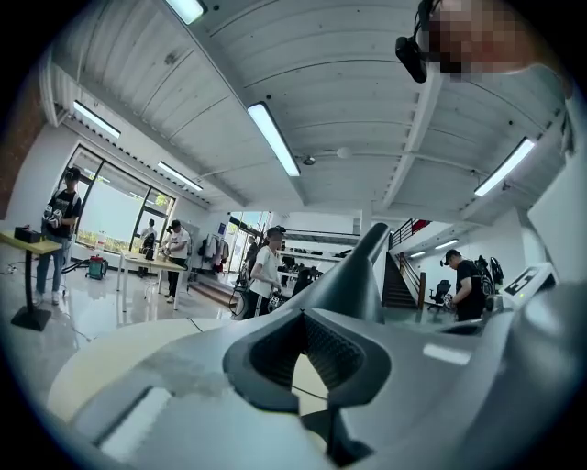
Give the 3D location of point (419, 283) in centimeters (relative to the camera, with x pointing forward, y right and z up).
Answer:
(309.3, 357.5, -132.1)

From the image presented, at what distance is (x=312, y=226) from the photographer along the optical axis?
511.3 cm

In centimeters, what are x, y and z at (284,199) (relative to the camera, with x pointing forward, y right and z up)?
(297.2, -23.6, 83.1)

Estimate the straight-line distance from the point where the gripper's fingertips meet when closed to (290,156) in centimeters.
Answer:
156.8

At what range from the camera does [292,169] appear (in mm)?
1573

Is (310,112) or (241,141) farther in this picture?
(241,141)

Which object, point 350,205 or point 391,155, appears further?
point 350,205

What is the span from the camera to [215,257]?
3.745 m

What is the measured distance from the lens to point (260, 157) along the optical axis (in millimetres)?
1806

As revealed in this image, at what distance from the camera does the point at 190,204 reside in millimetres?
3143

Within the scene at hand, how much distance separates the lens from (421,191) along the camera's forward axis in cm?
174.6

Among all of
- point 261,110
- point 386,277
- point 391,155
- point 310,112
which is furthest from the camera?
point 386,277

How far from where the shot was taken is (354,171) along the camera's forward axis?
1774mm

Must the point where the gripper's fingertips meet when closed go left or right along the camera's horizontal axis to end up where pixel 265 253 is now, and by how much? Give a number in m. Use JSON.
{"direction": "left", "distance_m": 0.276}

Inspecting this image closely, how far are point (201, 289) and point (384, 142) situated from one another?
4.143 m

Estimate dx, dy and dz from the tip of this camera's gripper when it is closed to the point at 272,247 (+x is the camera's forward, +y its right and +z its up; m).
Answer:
(1.165, -0.219, -0.040)

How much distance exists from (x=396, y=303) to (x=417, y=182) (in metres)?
3.220

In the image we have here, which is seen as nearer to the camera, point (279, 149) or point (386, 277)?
point (279, 149)

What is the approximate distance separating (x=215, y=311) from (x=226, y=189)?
237.5 centimetres

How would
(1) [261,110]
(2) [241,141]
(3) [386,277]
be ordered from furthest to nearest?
(3) [386,277]
(2) [241,141]
(1) [261,110]

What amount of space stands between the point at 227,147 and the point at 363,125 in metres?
1.752

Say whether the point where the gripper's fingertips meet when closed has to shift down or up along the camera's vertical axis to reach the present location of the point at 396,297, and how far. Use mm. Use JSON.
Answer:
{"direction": "down", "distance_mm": 1709}

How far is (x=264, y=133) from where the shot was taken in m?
1.106

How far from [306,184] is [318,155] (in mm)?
711

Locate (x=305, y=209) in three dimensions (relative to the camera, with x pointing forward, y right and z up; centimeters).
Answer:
(277.2, 21.0, 56.3)

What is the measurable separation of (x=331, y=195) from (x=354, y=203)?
1.514ft

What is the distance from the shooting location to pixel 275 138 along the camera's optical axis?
115.2 cm
